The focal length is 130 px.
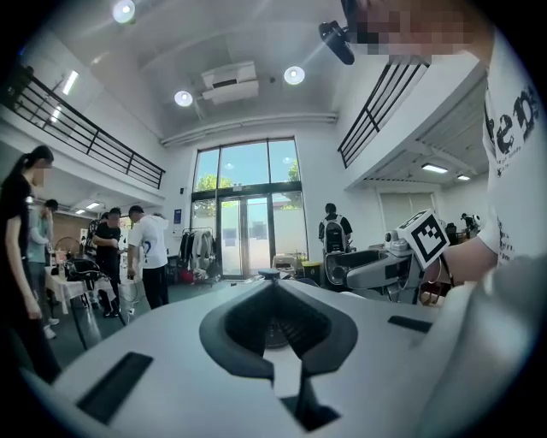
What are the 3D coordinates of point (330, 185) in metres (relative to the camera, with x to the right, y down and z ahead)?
(1.787, -1.019, 3.802)

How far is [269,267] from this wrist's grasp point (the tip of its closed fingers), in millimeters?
3886

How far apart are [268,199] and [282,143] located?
2282 mm

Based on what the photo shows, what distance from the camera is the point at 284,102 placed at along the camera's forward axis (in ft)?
12.39

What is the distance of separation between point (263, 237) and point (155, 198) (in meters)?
4.05

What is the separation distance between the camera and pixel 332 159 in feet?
12.87

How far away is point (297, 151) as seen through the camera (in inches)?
161.73

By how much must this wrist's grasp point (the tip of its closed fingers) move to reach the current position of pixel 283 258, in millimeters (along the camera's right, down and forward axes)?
(257, 1027, 3196)

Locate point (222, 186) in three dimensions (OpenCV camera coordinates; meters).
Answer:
(-1.731, -1.055, 4.208)

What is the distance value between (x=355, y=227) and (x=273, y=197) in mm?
2703

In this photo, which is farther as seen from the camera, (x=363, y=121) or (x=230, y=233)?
(x=230, y=233)

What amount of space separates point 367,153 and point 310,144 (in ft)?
6.68

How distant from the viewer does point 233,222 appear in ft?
13.07

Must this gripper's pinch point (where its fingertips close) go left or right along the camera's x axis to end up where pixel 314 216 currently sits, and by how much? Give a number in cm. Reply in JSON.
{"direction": "right", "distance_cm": 119.1}

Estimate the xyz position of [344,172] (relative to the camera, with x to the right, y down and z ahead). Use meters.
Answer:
(2.274, -1.442, 3.691)

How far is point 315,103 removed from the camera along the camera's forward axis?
3748 millimetres

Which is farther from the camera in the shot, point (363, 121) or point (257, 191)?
point (257, 191)

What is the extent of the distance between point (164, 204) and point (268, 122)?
4747mm

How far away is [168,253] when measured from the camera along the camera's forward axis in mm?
3606

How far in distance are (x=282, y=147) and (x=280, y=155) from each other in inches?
14.00

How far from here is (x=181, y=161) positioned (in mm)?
4153

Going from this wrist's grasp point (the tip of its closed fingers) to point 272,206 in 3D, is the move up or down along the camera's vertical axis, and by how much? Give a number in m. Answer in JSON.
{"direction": "up", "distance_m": 0.400}

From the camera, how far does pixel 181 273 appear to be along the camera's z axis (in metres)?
3.35

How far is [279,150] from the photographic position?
4.37 m
